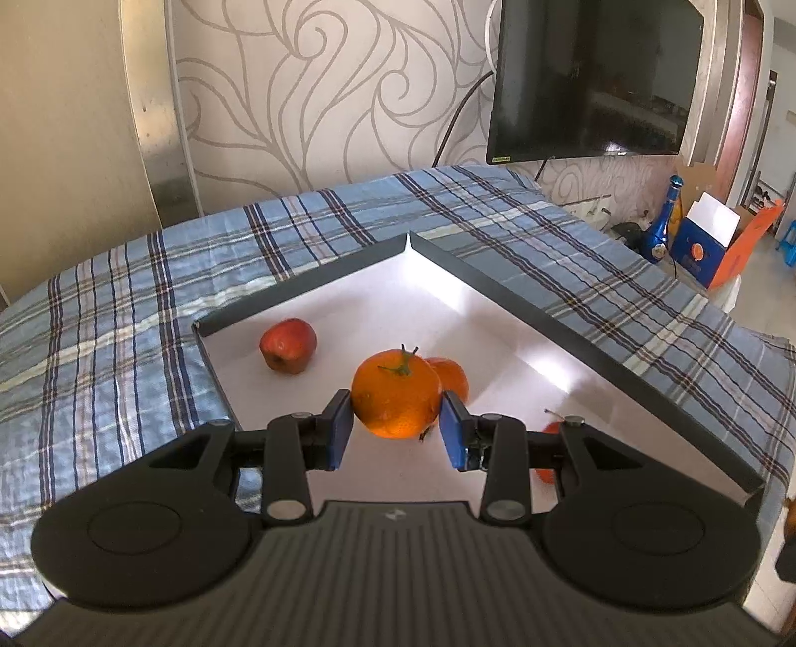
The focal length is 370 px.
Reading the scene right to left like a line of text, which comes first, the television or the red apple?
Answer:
the television
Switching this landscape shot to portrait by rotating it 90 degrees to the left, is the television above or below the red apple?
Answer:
above
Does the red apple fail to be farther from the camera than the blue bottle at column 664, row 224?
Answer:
yes
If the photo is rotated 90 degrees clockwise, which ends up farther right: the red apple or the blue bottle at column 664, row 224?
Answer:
the blue bottle
